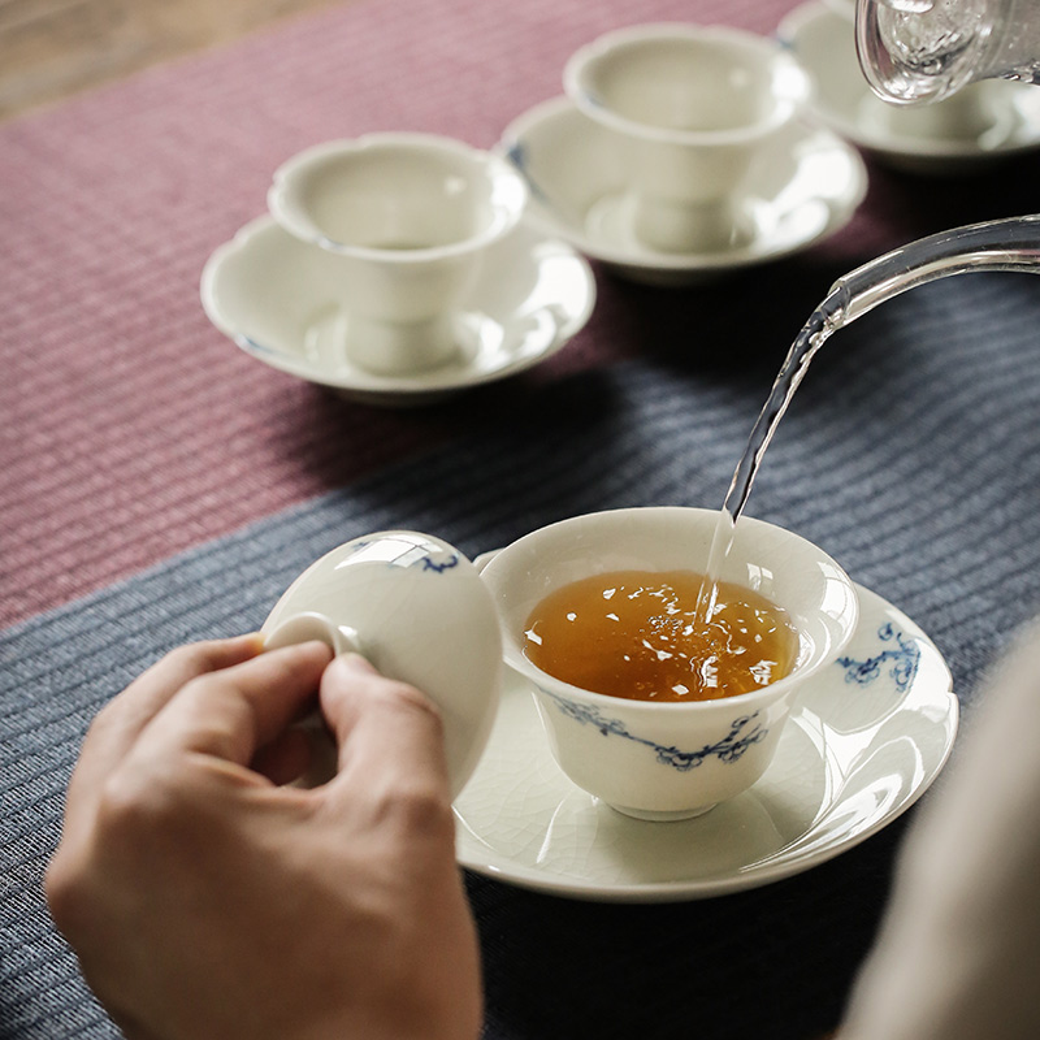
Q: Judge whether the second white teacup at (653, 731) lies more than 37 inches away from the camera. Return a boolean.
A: false
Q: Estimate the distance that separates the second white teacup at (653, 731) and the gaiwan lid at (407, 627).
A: 2.6 inches
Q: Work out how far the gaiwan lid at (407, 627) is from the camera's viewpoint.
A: 17.9 inches
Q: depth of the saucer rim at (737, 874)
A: 18.7 inches
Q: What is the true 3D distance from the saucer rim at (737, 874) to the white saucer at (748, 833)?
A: 1.0 inches
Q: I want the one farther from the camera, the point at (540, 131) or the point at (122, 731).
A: the point at (540, 131)
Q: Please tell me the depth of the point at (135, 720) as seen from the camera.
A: 16.8 inches
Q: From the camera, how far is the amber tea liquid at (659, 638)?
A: 20.1 inches
